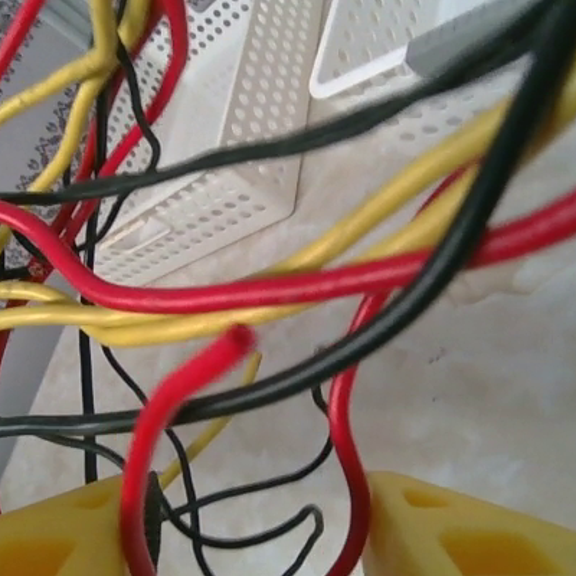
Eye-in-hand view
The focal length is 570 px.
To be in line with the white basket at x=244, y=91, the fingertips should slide 0.7 cm left.
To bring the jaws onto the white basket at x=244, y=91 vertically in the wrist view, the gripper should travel 2.3 cm up.
